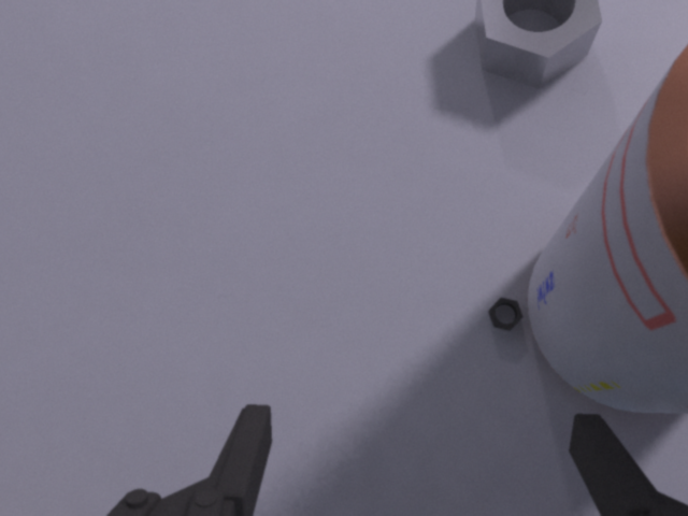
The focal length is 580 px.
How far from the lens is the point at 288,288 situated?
8.27 inches

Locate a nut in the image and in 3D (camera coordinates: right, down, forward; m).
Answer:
[511,304], at (0.055, 0.016, 0.193)

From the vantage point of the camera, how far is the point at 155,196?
0.746 ft

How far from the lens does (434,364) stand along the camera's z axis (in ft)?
0.643

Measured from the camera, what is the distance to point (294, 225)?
216mm

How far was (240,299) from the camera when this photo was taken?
0.212 metres

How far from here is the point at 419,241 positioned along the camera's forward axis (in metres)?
0.207

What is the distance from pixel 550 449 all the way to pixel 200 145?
16.7cm

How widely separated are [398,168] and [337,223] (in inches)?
1.20

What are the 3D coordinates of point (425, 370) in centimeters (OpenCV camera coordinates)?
(2.7, 3.8, 19.6)

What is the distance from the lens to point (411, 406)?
0.636 ft

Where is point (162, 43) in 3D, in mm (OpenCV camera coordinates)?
(-76, -90, 245)

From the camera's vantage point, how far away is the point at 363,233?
21.1cm

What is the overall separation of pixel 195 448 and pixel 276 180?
101 mm

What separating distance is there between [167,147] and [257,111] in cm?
3.9
